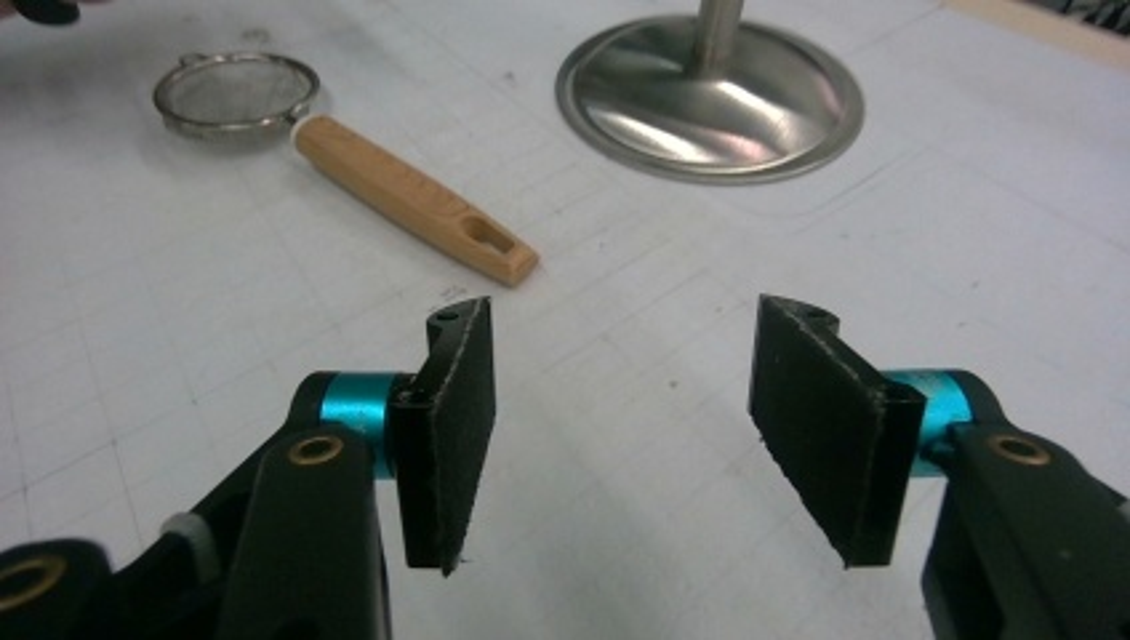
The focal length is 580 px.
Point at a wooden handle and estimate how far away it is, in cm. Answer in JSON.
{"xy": [393, 188], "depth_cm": 22.1}
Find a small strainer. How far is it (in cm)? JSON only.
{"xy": [233, 97], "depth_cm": 29.3}
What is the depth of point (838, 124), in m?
0.263
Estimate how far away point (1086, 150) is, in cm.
25.3
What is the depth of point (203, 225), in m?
0.235
